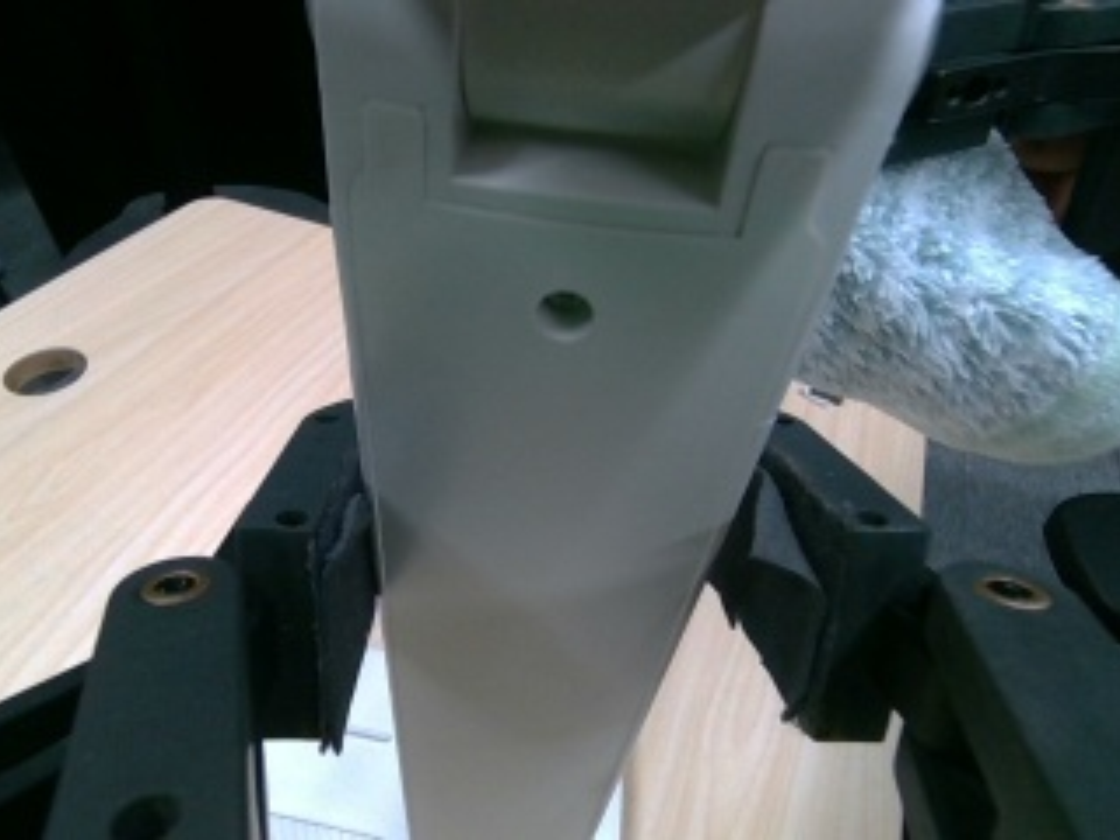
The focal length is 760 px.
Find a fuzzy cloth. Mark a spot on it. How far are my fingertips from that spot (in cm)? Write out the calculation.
Where the fingertips would meet: at (547, 470), depth ≈ 11.4 cm
Fuzzy cloth: at (985, 334), depth ≈ 12.1 cm
Forward = object depth - fingertip depth = 12.1 - 11.4 = 0.7 cm
Right of the fingertips ≈ 7.1 cm
Down from the fingertips ≈ -2.1 cm
Total distance = √(forward² + right² + down²) = √(0.7² + 7.1² + (-2.1)²) = 7.4 cm
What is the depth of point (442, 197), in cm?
5.9
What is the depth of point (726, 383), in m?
0.068
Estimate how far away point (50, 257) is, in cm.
173.4
